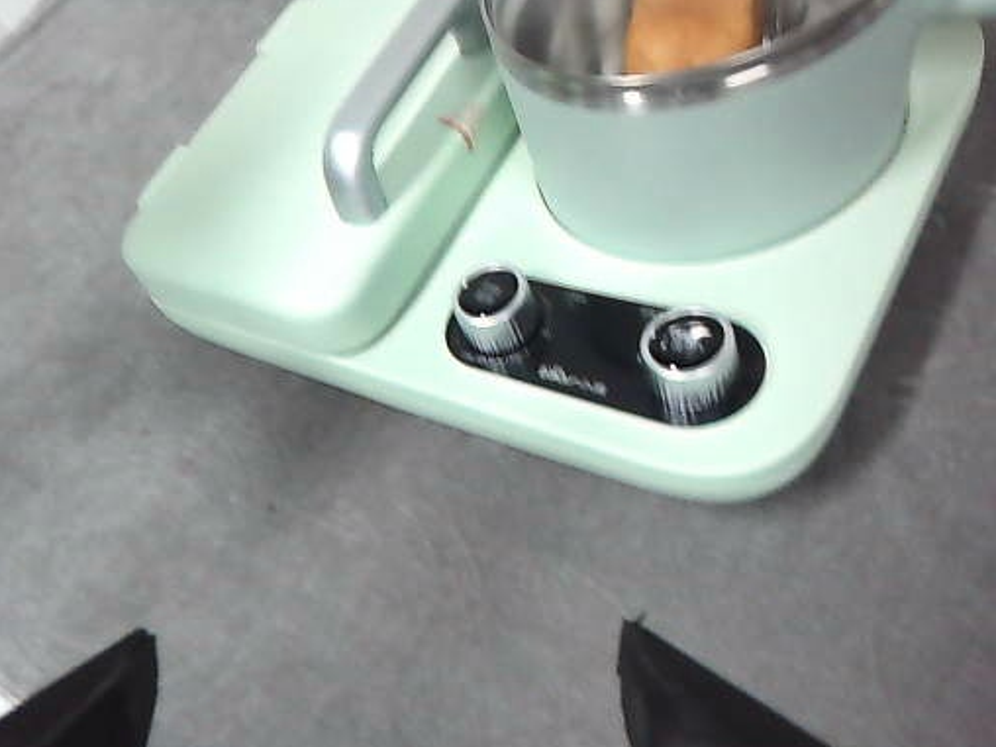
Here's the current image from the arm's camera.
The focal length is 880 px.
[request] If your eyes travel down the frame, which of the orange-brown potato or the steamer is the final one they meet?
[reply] the steamer
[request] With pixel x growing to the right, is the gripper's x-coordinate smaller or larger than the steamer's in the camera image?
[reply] smaller
